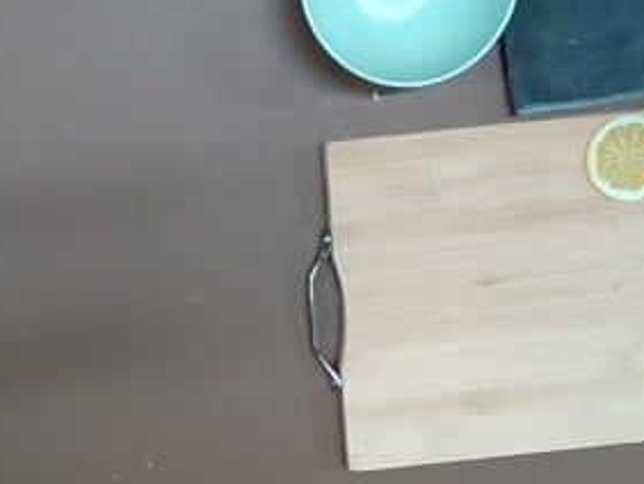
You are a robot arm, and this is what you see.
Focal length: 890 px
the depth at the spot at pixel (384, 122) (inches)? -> 23.6 inches.
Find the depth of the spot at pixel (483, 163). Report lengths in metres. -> 0.608 metres.
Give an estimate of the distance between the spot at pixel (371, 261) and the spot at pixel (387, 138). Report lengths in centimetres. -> 8.4 centimetres.
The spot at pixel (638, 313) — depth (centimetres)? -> 64.6 centimetres.
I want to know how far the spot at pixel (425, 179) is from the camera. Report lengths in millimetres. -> 604 millimetres.
